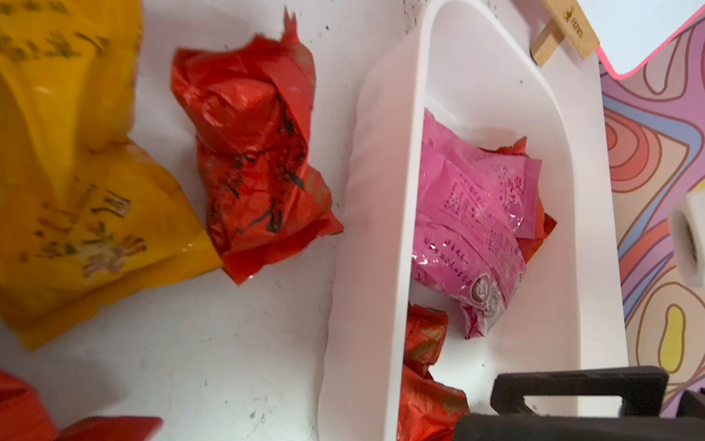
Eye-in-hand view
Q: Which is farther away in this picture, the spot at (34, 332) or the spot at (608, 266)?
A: spot at (608, 266)
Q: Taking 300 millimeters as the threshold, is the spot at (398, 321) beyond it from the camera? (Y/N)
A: N
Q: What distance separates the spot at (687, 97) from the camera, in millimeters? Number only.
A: 489
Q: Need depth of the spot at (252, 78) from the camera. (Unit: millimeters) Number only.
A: 137
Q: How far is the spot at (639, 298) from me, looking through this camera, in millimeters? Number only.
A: 504
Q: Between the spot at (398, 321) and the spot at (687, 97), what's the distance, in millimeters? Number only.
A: 633
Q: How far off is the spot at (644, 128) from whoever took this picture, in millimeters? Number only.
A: 531
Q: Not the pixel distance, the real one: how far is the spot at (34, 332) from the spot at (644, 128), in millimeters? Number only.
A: 707
